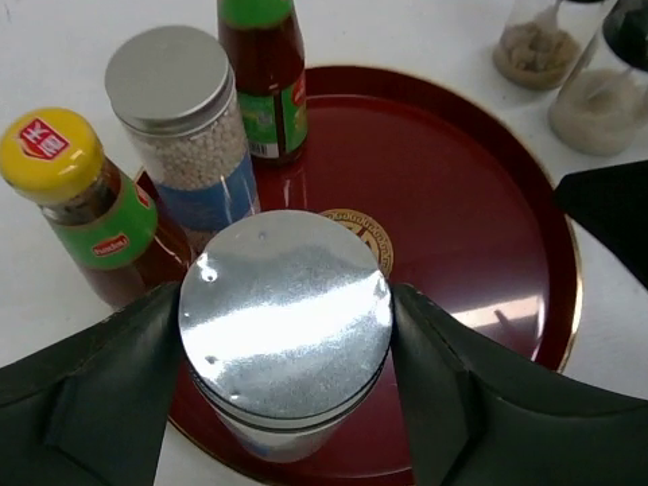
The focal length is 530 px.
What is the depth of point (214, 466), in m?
0.31
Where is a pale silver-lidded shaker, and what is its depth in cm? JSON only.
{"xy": [283, 313], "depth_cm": 13.5}
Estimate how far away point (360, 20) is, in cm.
45.7
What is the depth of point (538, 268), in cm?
35.1
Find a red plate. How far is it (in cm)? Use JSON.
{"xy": [461, 205], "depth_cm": 37.3}
